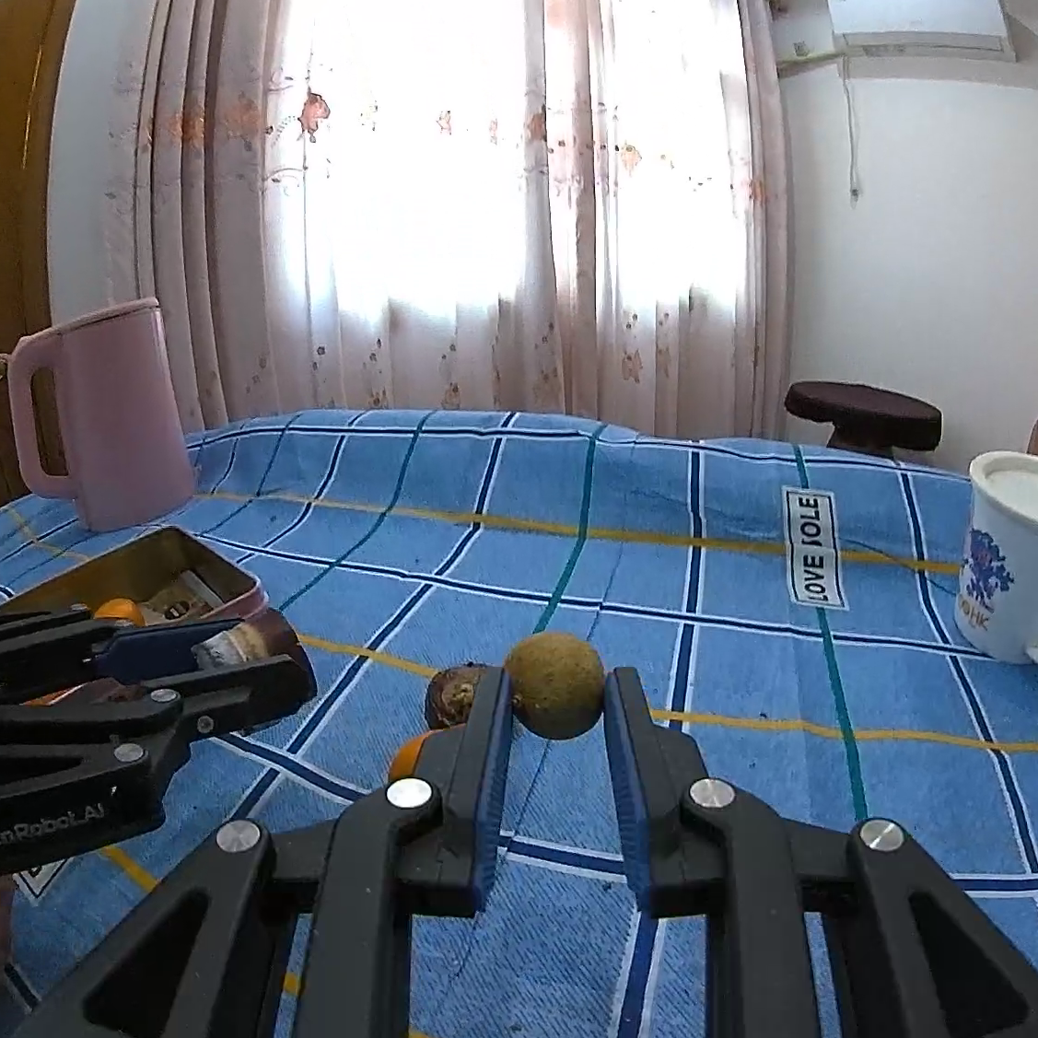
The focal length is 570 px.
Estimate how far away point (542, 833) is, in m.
0.179
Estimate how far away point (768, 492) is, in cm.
35.9
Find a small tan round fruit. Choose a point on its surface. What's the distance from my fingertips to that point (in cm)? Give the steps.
Where the fingertips would meet: at (557, 694), depth ≈ 12.9 cm
Small tan round fruit: at (553, 670), depth ≈ 12.3 cm
Ahead = object depth - fingertip depth = 12.3 - 12.9 = -0.6 cm
Right of the fingertips ≈ -0.1 cm
Down from the fingertips ≈ -0.7 cm
Straight-line distance = sqrt(ahead^2 + right^2 + down^2) = sqrt((-0.6)^2 + (-0.1)^2 + (-0.7)^2) = 0.9 cm
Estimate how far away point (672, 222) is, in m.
1.687
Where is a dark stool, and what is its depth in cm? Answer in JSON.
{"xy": [876, 421], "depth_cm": 168.7}
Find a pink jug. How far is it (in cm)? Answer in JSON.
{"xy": [129, 463], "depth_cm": 42.9}
